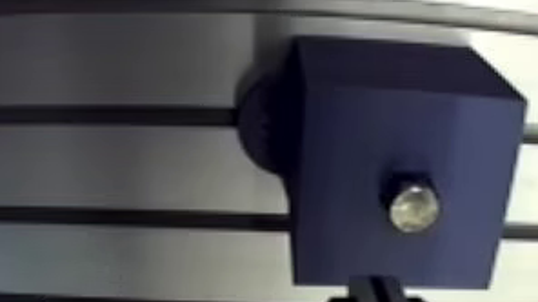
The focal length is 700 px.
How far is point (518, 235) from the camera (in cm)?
32.4
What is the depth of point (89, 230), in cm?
32.1
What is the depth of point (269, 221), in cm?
32.4
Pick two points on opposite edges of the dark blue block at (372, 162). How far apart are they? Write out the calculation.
Real size: about 7.7 cm
Endpoints: (291, 160), (513, 166)
Size in the image = sqrt((513 - 291)^2 + (166 - 160)^2) = 222 px
